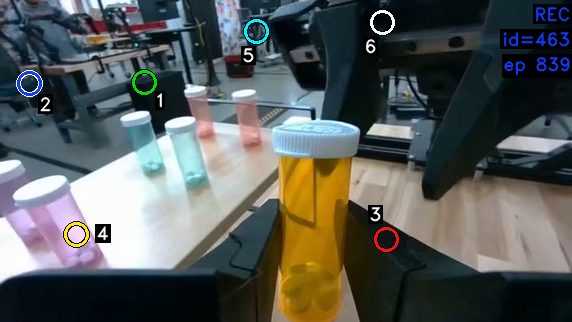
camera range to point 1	2.9 metres
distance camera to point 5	4.9 metres
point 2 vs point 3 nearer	point 3
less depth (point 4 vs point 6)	point 6
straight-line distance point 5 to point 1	2.6 metres
